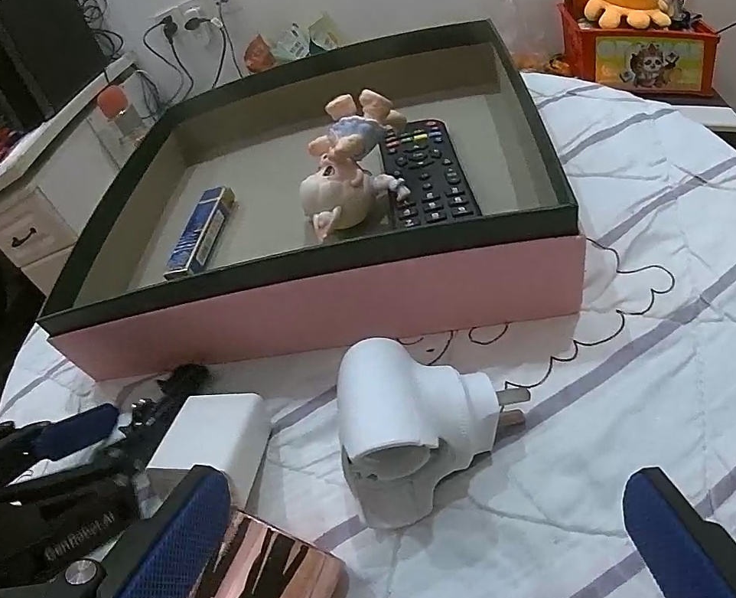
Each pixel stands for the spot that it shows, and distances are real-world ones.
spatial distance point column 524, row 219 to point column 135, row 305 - 18 centimeters
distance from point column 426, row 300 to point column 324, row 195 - 8 centimeters
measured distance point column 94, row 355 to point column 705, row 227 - 34 centimeters
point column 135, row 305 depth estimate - 21 centimeters
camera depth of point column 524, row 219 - 16 centimeters
